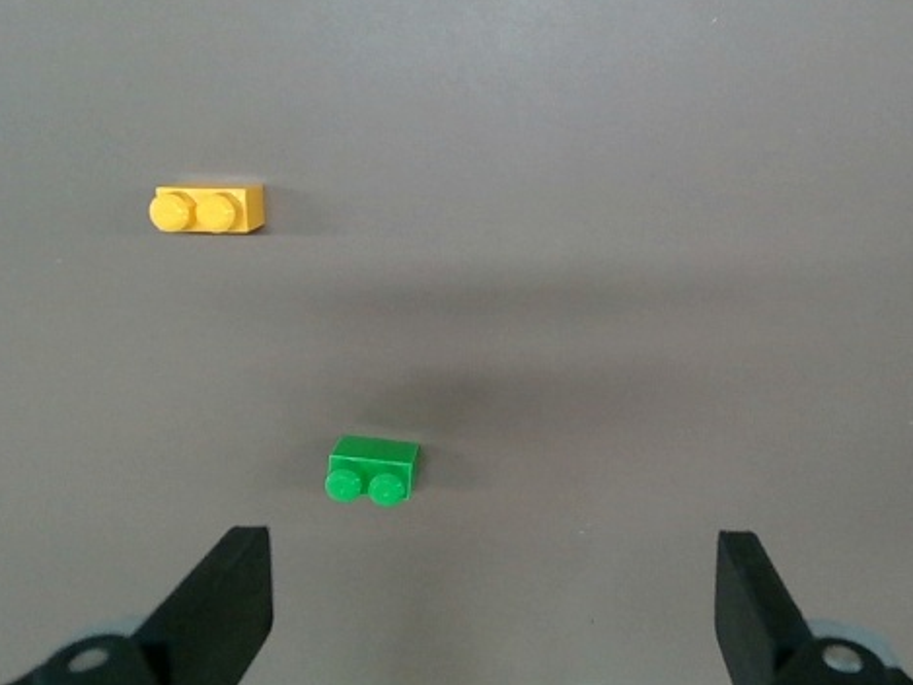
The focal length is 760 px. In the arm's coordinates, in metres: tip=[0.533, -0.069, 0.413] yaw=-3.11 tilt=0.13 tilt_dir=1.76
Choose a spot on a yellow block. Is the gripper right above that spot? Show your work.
Yellow block: pixel (182, 209)
Spot straight below the gripper: (519, 223)
Gap right in the picture ~ -0.229 m
Gap up in the picture ~ 0.024 m
Picture right, in the arm's axes = (cos(yaw), sin(yaw)) = (cos(-3.11), sin(-3.11)) = (-1.000, -0.032)
Picture up, in the arm's axes = (-sin(yaw), cos(yaw)) = (0.032, -1.000)
Move = gap right * picture right + gap up * picture up = -0.229 * (-1.000, -0.032) + 0.024 * (0.032, -1.000) = (0.230, -0.017) m
Target = tip + move = (0.533, -0.069) + (0.230, -0.017) = (0.763, -0.086) m
Length of the move = sqrt(0.230**2 + (-0.017)**2) = 0.231 m
Lined up (within 0.02 m)? 0.231 >= 0.02, so no
